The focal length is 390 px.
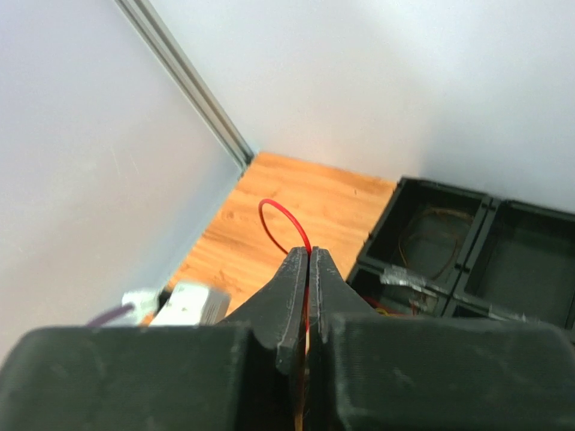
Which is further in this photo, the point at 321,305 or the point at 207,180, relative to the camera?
the point at 207,180

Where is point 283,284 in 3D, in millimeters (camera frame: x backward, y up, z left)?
(-105, -19, 1)

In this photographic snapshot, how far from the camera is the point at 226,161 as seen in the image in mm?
804

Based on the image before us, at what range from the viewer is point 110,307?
67.4cm

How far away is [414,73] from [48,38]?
465mm

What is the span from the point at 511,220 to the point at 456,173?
0.096 metres

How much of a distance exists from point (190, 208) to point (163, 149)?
12.8cm

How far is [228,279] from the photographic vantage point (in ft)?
2.132

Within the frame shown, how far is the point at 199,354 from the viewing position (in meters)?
0.033

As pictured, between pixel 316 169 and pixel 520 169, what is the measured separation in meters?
0.343

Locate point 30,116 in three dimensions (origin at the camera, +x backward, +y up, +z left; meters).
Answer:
(-0.517, 0.130, 0.335)

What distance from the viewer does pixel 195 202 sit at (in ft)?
2.504

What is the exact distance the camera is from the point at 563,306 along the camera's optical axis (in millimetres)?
432

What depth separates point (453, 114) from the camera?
0.439 metres

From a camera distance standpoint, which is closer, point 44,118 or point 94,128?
point 44,118

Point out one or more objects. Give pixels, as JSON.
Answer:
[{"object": "red cable", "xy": [296, 224]}, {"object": "thin brownish wire", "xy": [432, 242]}]

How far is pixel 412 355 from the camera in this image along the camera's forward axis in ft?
0.105

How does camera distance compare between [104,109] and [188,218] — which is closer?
[104,109]
